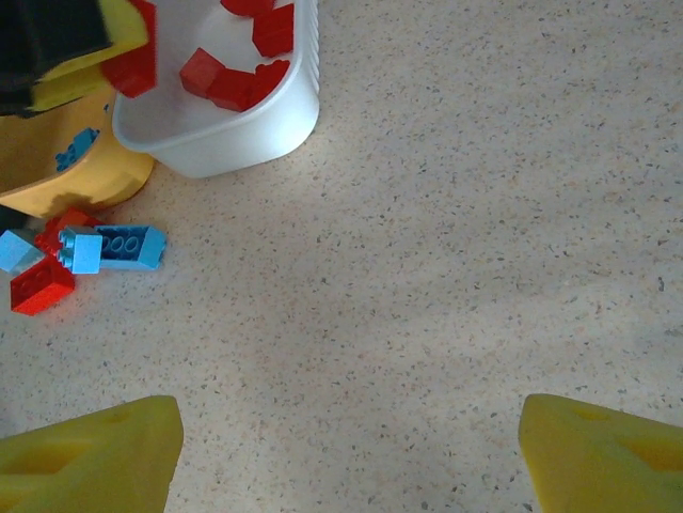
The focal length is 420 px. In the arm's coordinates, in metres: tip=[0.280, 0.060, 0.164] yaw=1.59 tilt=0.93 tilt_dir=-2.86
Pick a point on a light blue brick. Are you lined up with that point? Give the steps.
Light blue brick: at (19, 255)
Spot straight below the gripper: (443, 436)
Gap right in the picture: about -0.355 m
Gap up in the picture: about 0.154 m
Picture right, in the arm's axes = (cos(yaw), sin(yaw)) = (cos(1.59), sin(1.59)) = (-0.019, 1.000)
Picture up, in the arm's axes = (-sin(yaw), cos(yaw)) = (-1.000, -0.019)
Move = gap right * picture right + gap up * picture up = -0.355 * (-0.019, 1.000) + 0.154 * (-1.000, -0.019) = (-0.147, -0.358) m
New position = tip + move = (0.280, 0.060) + (-0.147, -0.358) = (0.133, -0.298) m
Length of the move = sqrt((-0.147)^2 + (-0.358)^2) = 0.387 m
Lined up (within 0.02 m)? 0.387 >= 0.02, so no
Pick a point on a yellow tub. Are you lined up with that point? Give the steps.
Yellow tub: at (110, 173)
Spot straight below the gripper: (443, 436)
Gap right in the picture: about -0.245 m
Gap up in the picture: about 0.204 m
Picture right, in the arm's axes = (cos(yaw), sin(yaw)) = (cos(1.59), sin(1.59)) = (-0.019, 1.000)
Picture up, in the arm's axes = (-sin(yaw), cos(yaw)) = (-1.000, -0.019)
Move = gap right * picture right + gap up * picture up = -0.245 * (-0.019, 1.000) + 0.204 * (-1.000, -0.019) = (-0.199, -0.249) m
New position = tip + move = (0.280, 0.060) + (-0.199, -0.249) = (0.081, -0.189) m
Length of the move = sqrt((-0.199)^2 + (-0.249)^2) = 0.319 m
Lined up (within 0.02 m)? 0.319 >= 0.02, so no
